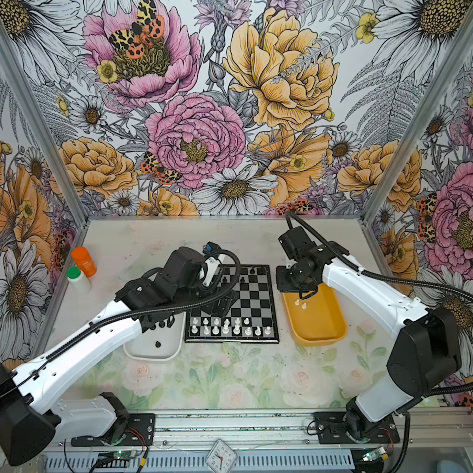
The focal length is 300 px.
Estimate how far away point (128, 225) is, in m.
1.237
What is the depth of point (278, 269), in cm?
79.3
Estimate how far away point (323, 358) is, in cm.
87.3
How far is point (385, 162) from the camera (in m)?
1.100
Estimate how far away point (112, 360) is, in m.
0.868
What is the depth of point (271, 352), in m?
0.884
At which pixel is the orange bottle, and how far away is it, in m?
(84, 259), 1.003 m
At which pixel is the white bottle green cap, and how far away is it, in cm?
(81, 284), 97.1 cm
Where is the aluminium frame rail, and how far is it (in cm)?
(175, 430), 76.5 cm
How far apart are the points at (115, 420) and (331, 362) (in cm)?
59.7
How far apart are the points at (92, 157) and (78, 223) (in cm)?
32.7
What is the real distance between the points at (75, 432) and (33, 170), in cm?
77.7
